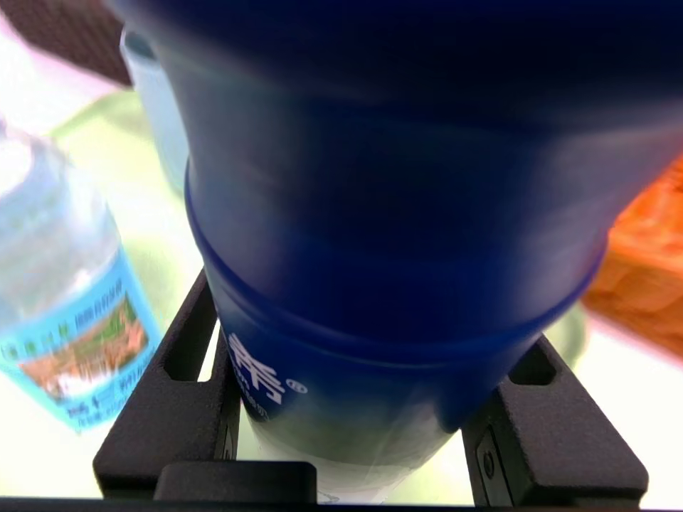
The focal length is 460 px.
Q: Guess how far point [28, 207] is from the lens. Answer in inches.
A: 4.6 inches
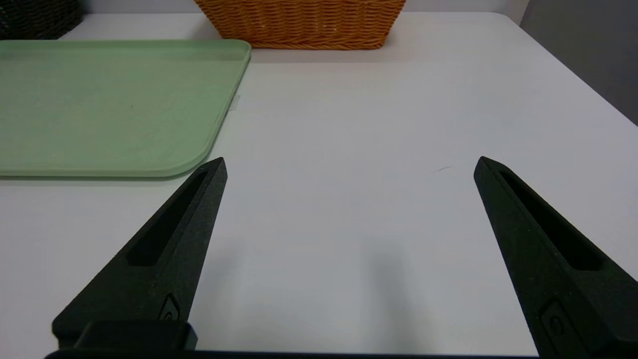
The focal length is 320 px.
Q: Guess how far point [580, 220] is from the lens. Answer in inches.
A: 8.9 inches
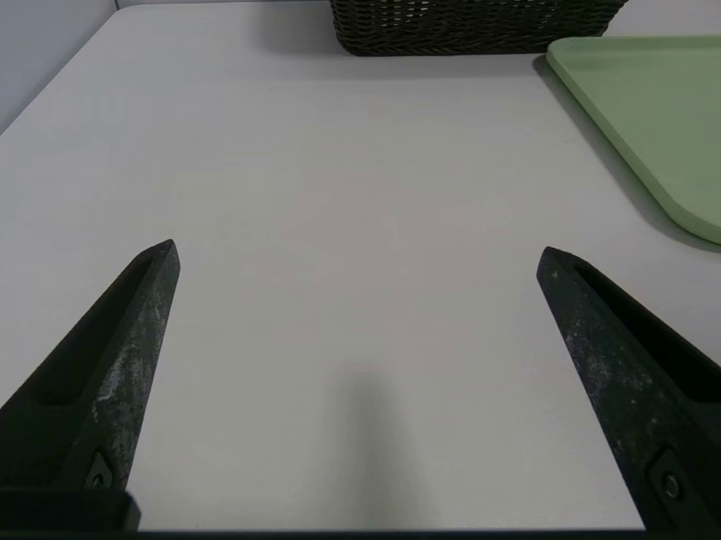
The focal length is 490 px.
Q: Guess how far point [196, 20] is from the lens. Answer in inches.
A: 19.8 inches
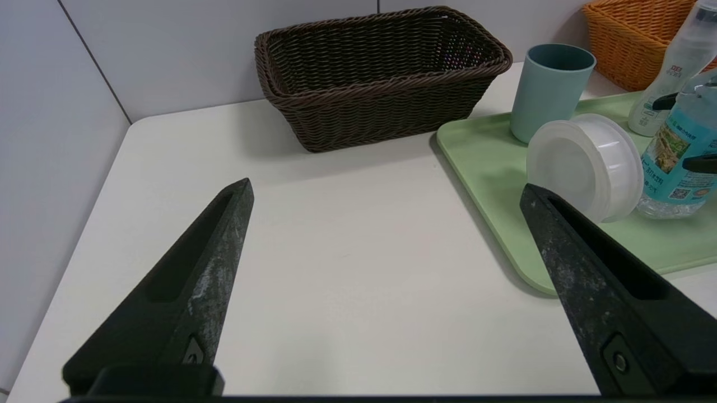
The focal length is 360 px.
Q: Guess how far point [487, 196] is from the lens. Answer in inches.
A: 15.5 inches
